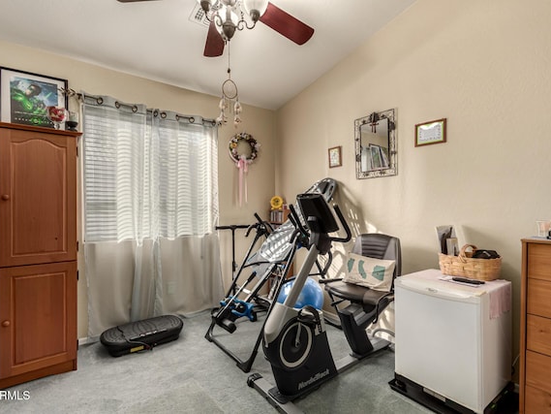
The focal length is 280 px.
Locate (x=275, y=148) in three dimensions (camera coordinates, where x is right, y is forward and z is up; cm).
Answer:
(0, 405, 84)

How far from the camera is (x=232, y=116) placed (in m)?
3.67

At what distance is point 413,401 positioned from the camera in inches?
72.9

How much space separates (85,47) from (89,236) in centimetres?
171

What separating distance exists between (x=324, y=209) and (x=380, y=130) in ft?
4.39

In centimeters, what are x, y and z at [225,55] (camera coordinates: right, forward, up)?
(-50, 278, 150)

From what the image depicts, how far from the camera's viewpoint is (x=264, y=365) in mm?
2282

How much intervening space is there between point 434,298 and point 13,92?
11.6 feet

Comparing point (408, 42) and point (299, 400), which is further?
point (408, 42)

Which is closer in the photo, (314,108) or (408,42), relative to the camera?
(408,42)

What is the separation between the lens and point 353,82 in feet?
9.65

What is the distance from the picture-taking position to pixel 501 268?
6.54 feet

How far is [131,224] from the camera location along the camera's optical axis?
2.90m

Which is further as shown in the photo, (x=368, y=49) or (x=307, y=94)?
(x=307, y=94)

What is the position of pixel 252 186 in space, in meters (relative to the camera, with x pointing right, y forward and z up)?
(-0.32, 3.83, 0.28)

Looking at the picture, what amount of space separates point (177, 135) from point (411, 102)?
2.41 m

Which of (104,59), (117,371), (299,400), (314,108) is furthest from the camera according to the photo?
(314,108)

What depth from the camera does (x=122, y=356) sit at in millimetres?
2424

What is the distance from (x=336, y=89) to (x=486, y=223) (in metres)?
1.97

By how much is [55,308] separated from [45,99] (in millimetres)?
1789

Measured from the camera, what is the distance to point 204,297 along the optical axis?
3404mm

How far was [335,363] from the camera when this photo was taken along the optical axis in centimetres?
226

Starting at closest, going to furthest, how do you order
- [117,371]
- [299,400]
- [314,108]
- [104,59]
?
[299,400], [117,371], [104,59], [314,108]
